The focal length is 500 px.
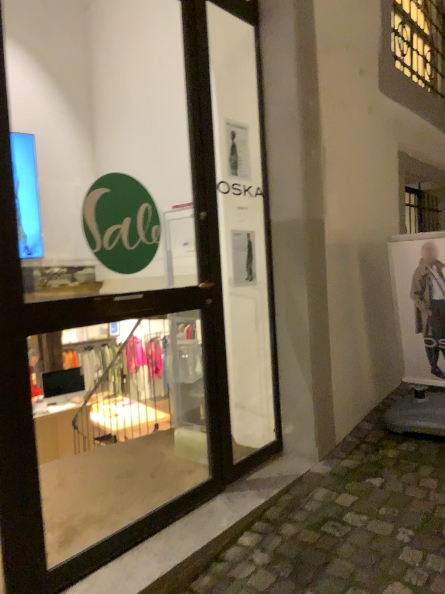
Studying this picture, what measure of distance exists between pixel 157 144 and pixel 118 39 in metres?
1.18

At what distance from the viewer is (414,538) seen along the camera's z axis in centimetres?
196

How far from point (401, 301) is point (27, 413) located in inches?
82.7

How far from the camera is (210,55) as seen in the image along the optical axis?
9.80 feet

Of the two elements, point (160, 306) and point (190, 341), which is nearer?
point (160, 306)

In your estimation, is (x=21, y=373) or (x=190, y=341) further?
(x=190, y=341)

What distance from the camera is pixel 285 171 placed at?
2.65 meters

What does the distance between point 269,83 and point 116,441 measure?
2337 millimetres

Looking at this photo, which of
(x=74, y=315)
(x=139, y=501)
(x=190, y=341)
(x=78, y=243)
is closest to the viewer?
(x=74, y=315)

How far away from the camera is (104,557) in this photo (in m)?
1.83

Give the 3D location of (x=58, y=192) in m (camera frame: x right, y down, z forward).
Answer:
(-1.51, -0.91, 4.60)

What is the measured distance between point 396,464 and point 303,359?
0.69 m

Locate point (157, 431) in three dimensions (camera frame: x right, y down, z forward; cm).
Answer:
(-43, 94, 331)

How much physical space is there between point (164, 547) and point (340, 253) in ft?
6.03

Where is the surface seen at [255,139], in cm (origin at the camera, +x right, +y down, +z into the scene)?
(19, -87, 286)

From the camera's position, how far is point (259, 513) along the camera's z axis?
223cm

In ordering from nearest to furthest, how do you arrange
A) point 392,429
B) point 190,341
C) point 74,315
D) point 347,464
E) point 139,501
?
point 74,315
point 139,501
point 347,464
point 392,429
point 190,341

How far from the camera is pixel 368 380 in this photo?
326 cm

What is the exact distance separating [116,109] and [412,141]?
101 inches

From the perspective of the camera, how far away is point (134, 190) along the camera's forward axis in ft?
6.47

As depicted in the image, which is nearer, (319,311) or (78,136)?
(319,311)

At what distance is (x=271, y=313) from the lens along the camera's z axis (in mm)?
2770

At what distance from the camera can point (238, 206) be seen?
2.97 meters
